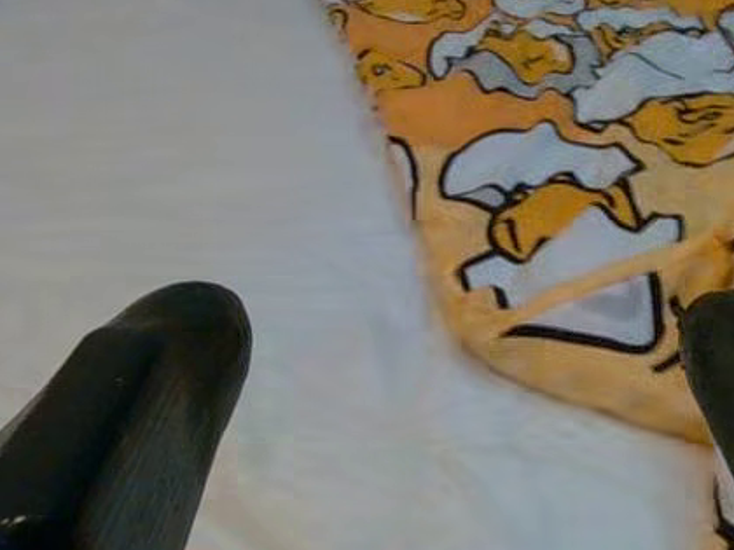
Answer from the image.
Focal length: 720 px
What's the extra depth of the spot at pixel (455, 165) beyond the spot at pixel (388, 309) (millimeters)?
100mm

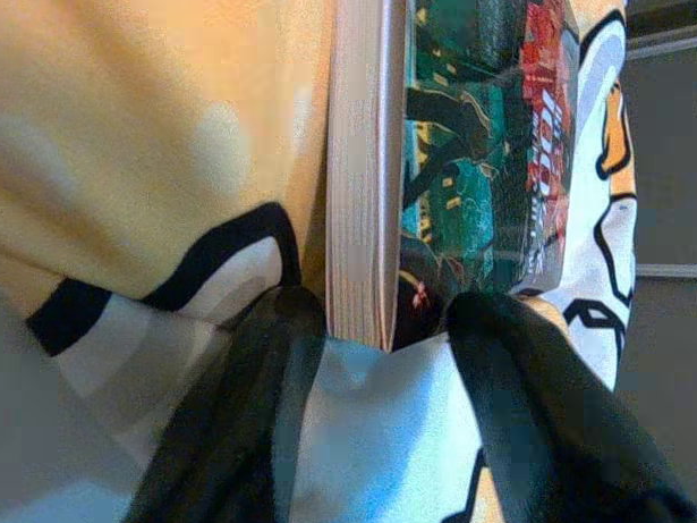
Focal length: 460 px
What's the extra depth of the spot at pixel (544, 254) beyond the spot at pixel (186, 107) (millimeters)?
99mm

